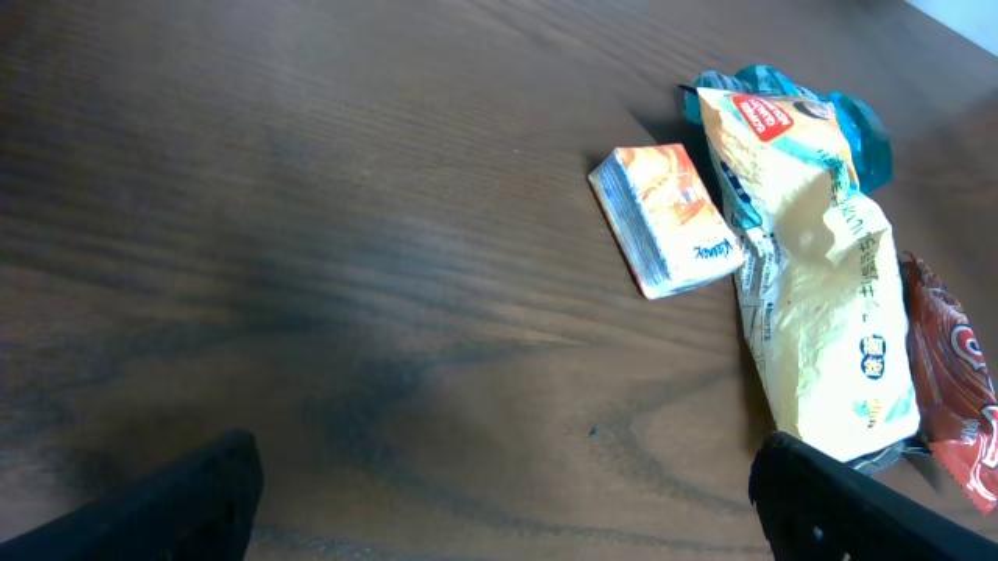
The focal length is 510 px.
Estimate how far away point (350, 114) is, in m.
0.21
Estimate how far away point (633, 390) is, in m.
0.22
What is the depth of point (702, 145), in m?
0.32
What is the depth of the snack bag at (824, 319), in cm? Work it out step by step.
Real size ≈ 17.4 cm
Endpoints: (781, 97), (852, 458)
Apparent size = √((852 − 781)² + (458 − 97)²) = 368 px
Depth = focal length × real size ÷ apparent size = 510 × 17.4 ÷ 368 = 24.1 cm
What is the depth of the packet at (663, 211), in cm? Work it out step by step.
Real size ≈ 7.3 cm
Endpoints: (634, 149), (698, 285)
Apparent size = √((698 − 634)² + (285 − 149)²) = 150 px
Depth = focal length × real size ÷ apparent size = 510 × 7.3 ÷ 150 = 24.8 cm
